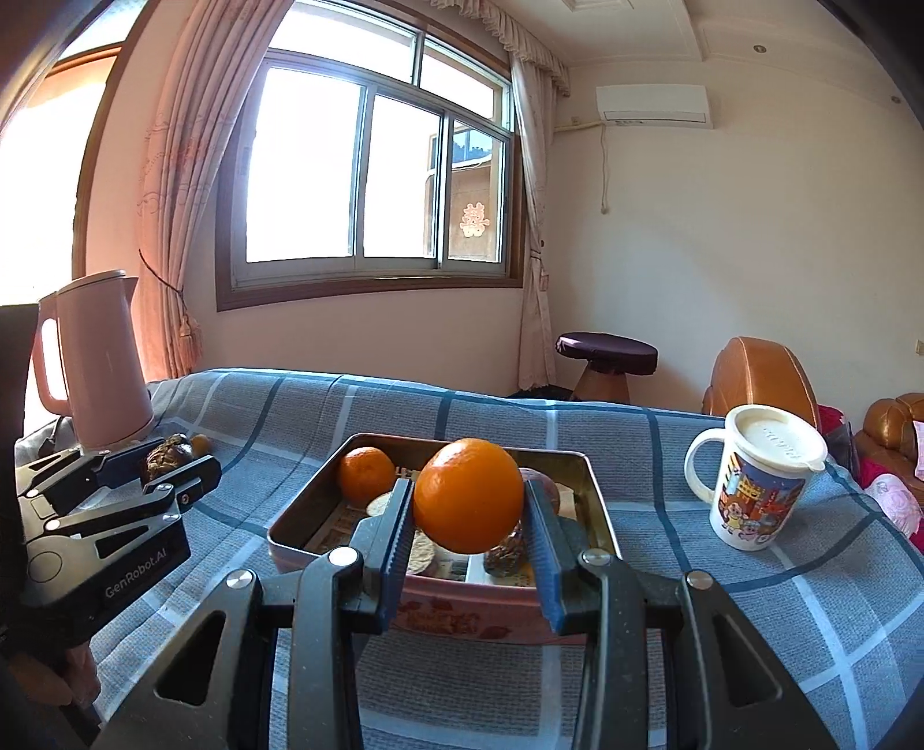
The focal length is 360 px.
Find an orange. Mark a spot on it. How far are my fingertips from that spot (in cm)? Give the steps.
Where the fingertips would meet: at (468, 495), depth ≈ 12.9 cm
Orange: at (469, 488), depth ≈ 10.3 cm
Forward = object depth - fingertip depth = 10.3 - 12.9 = -2.6 cm
Right of the fingertips ≈ 0.0 cm
Down from the fingertips ≈ -1.0 cm
Total distance = √(forward² + right² + down²) = √((-2.6)² + 0.0² + (-1.0)²) = 2.8 cm
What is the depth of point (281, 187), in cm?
105.5
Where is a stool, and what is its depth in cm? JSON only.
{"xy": [611, 355], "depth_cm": 175.2}
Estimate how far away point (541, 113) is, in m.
1.758
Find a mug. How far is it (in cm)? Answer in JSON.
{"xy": [752, 433], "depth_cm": 21.6}
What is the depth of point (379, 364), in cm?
156.4
